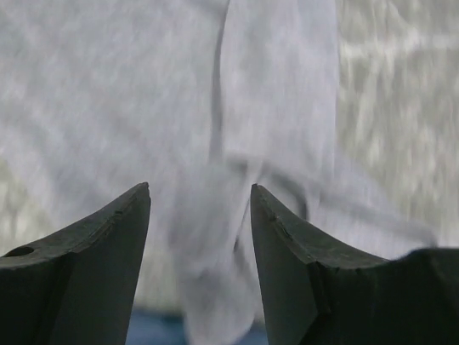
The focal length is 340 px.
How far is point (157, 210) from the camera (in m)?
0.237
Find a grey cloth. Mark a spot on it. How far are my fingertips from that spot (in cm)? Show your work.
Where the fingertips would meet: at (198, 193), depth ≈ 14.9 cm
Grey cloth: at (112, 68), depth ≈ 20.7 cm
Ahead = object depth - fingertip depth = 20.7 - 14.9 = 5.8 cm
Right of the fingertips ≈ -5.5 cm
Down from the fingertips ≈ -7.0 cm
Total distance = √(ahead² + right² + down²) = √(5.8² + (-5.5)² + (-7.0)²) = 10.6 cm
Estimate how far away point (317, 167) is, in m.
0.239
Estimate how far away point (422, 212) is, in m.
0.259
